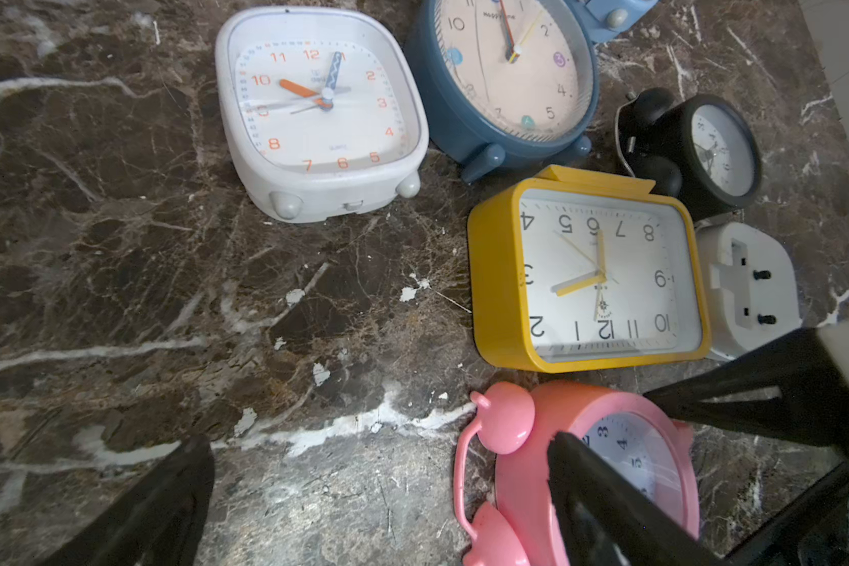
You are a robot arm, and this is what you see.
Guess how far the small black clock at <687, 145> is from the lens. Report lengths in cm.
22.7 centimeters
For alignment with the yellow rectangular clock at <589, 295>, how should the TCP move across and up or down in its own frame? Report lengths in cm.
12.4 centimeters right / 2.0 centimeters down
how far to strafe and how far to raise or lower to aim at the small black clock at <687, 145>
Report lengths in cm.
20.6 centimeters right / 5.0 centimeters up
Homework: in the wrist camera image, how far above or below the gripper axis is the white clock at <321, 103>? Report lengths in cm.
7.8 centimeters up
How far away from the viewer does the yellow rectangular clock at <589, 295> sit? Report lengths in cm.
20.1 centimeters
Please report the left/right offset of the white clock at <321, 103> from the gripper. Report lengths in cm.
2.8 centimeters left
